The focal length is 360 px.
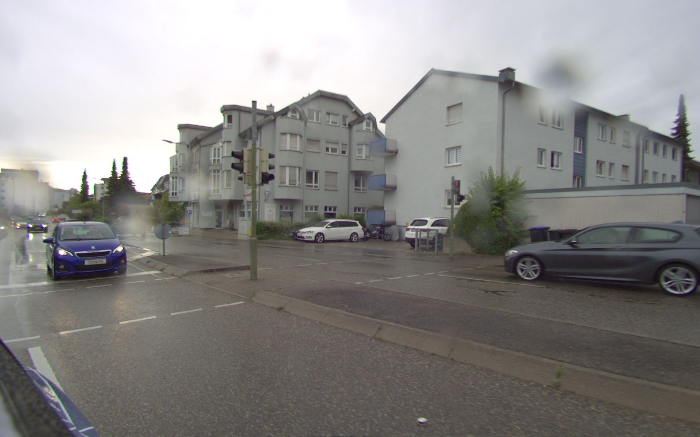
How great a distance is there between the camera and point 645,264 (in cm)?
722

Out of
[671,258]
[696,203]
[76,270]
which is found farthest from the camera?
[696,203]

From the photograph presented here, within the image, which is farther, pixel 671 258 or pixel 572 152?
pixel 572 152

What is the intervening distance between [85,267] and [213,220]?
31.2 meters

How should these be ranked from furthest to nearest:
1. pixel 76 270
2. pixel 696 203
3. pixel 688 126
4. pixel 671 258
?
pixel 688 126
pixel 696 203
pixel 76 270
pixel 671 258

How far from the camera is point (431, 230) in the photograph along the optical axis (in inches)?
701

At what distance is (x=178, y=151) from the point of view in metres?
45.5

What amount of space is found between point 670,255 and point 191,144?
45.0m

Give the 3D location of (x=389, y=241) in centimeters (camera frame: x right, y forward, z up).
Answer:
(333, 2668, -170)

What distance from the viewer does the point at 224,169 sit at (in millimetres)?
35616

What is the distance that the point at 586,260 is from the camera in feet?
26.4

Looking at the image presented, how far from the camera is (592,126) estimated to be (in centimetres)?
2580

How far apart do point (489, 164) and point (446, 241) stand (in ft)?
23.9

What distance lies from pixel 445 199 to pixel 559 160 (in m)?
8.02

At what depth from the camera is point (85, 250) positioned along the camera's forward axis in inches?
363

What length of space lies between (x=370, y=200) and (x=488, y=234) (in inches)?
895

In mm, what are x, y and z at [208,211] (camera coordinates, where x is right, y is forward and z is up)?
(-14631, 39053, 628)

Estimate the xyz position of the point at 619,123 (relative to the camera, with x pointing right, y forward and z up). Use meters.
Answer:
(21.09, 27.95, 7.01)

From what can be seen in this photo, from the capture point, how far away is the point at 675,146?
1396 inches

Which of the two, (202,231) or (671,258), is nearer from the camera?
(671,258)

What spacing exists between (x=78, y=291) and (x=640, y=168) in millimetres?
39601

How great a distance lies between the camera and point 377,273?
1008 cm

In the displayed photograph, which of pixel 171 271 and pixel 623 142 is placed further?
pixel 623 142
